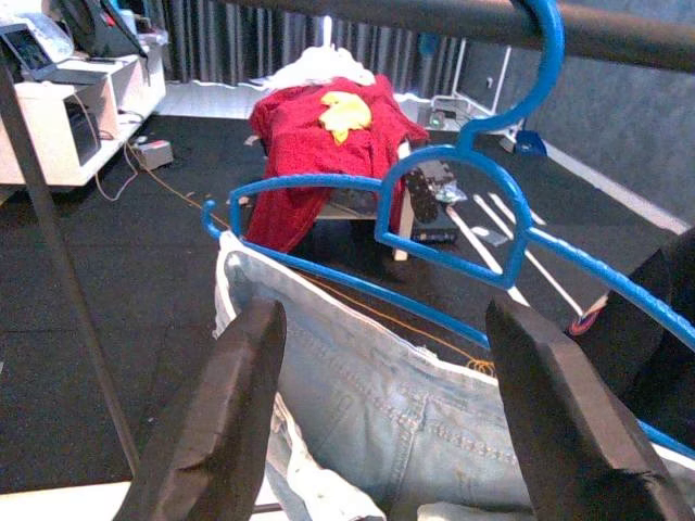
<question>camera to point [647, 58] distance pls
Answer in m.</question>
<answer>0.177 metres</answer>
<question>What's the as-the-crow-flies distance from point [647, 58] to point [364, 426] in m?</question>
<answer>0.231 metres</answer>
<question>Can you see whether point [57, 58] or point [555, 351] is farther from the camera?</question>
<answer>point [57, 58]</answer>
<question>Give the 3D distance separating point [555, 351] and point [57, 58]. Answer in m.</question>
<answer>2.268 metres</answer>
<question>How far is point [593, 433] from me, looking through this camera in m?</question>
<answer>0.064 metres</answer>
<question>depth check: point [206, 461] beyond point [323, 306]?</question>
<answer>no</answer>
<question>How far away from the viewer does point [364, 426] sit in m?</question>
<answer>0.268 metres</answer>
